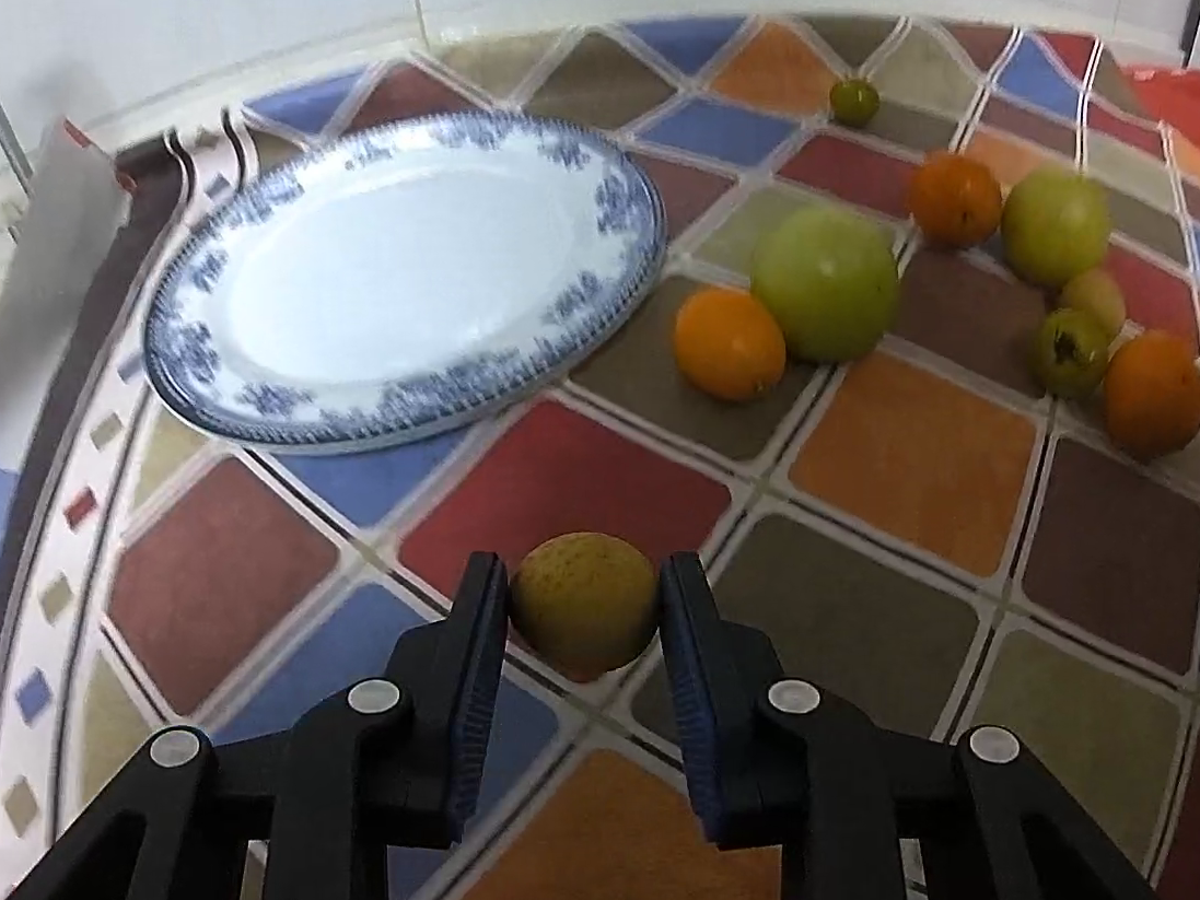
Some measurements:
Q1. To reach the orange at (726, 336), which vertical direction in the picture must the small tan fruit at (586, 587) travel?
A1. up

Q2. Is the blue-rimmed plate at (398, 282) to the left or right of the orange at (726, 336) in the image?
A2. left

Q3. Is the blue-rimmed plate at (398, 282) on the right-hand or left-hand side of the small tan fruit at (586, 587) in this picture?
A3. left

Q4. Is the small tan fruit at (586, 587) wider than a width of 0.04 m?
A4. no

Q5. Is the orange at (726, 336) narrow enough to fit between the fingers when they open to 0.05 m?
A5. yes

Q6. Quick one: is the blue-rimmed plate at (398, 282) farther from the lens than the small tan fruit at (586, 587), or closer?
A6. farther

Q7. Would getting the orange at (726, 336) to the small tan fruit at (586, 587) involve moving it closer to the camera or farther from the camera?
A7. closer

